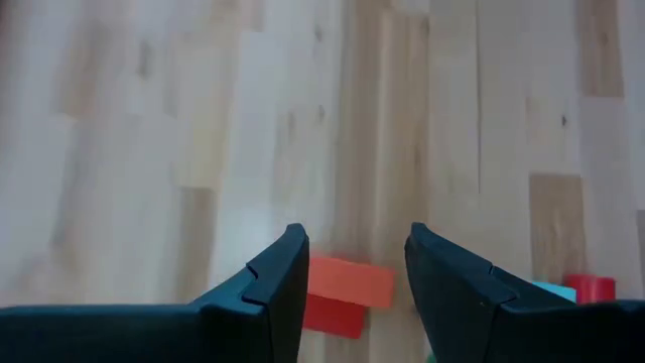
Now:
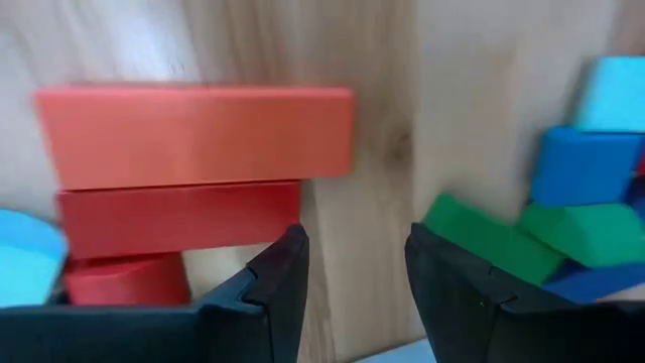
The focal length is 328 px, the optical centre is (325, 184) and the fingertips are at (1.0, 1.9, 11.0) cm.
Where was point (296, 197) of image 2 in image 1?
[361, 322]
